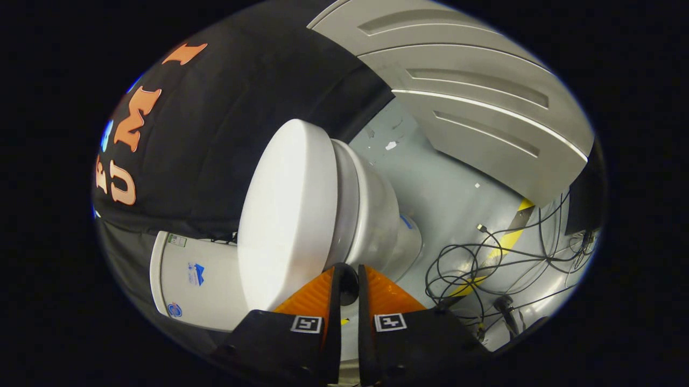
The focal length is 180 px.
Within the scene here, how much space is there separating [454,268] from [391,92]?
1137 mm

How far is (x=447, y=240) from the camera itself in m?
0.480

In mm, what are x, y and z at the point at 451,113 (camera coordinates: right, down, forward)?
(203, -200, 265)

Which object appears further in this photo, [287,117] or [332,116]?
[332,116]

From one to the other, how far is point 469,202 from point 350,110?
2.849ft

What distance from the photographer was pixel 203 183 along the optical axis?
0.763m

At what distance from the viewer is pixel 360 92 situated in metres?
0.856

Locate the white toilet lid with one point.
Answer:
(285, 214)

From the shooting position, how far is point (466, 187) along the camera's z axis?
487 millimetres

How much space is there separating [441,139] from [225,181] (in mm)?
1089

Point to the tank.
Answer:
[199, 279]

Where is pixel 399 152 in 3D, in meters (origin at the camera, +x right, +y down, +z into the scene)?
(0.216, -0.243, 0.722)

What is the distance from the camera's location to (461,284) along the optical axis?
0.375m

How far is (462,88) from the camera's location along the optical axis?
17.0 cm

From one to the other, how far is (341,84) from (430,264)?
105.5 cm

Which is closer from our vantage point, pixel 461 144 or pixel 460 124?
pixel 460 124

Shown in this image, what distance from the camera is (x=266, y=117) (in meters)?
0.730

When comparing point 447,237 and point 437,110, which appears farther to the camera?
point 447,237

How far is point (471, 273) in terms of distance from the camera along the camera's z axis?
37.0cm

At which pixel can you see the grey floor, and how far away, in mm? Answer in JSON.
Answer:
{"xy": [441, 188], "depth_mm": 554}
